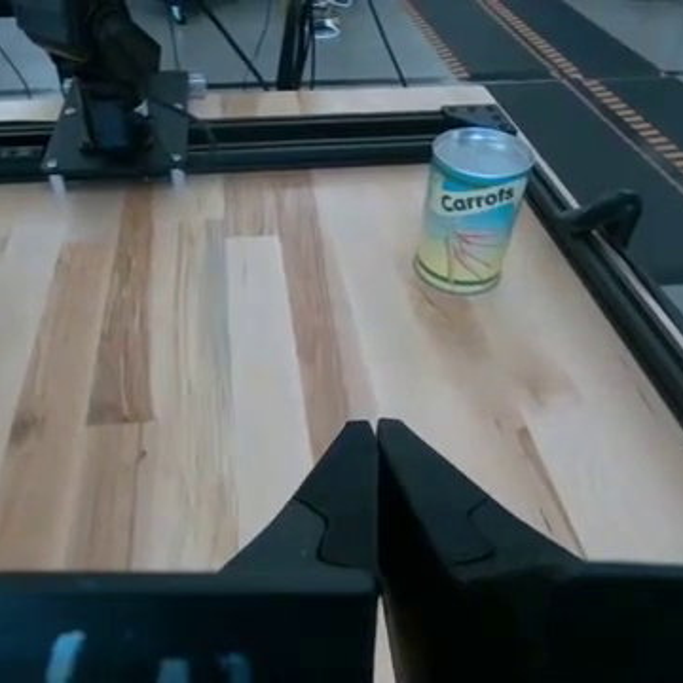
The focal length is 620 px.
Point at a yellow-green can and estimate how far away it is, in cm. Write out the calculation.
Pixel: (482, 160)
Opposite edges: (444, 289), (490, 129)
Apparent span = √((490 - 444)² + (289 - 129)²) = 166 px
Actual span ≈ 11.6 cm
Depth = focal length × actual span / apparent span = 620 × 11.6 / 166 = 43.3 cm
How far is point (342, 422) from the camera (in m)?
0.374
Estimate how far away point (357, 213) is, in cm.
53.7
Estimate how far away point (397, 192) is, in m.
0.562
